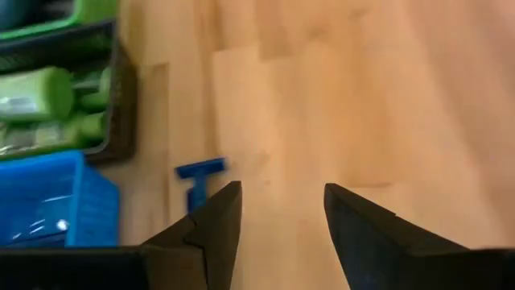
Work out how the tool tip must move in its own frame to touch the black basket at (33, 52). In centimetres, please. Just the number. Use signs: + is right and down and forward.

[-20.1, -5.6, 13.4]

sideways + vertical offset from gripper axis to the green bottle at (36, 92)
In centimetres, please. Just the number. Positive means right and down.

[-17.4, -2.9]

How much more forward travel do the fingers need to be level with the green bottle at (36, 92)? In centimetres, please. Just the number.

9.5

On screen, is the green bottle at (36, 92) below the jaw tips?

No

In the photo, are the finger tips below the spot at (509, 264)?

No

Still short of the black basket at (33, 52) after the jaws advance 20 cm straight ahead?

No

